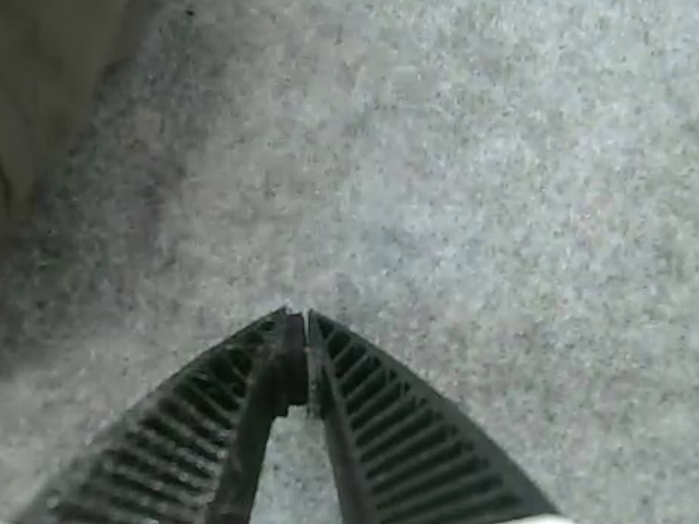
Prompt: Could you estimate how far the spot at x=232, y=204 is from the camera?
Response: 0.137 m

Prompt: how far away is the spot at x=307, y=150 from the camera in this shot
Response: 0.139 m

Prompt: depth from camera for the spot at x=651, y=300
Response: 0.145 m

Prompt: Which is closer: the spot at x=368, y=443, the spot at x=397, y=110?
Response: the spot at x=368, y=443

